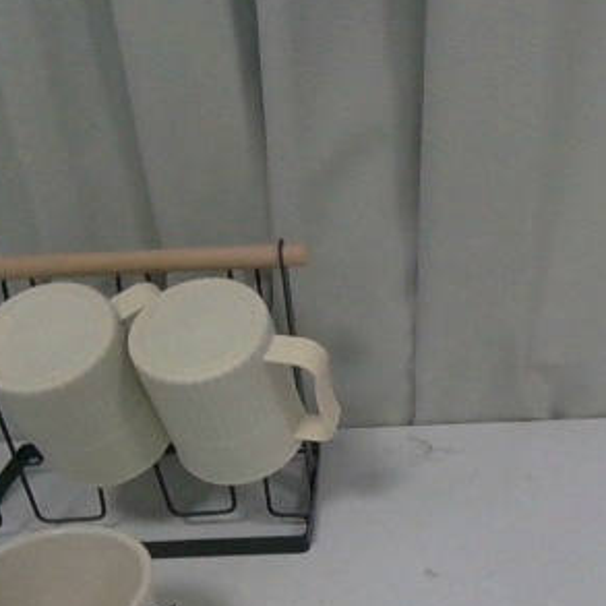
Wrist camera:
### Hey, how wide's the cup located at (211, 356)?
8.6 centimetres

### depth of the cup located at (211, 356)
41.7 centimetres

### Please report the distance between the lens and the small white mug located at (50, 350).
42.2 centimetres

### In three-dimensional space, how far apart are the small white mug located at (50, 350) and the cup located at (211, 356)?
8.5 centimetres

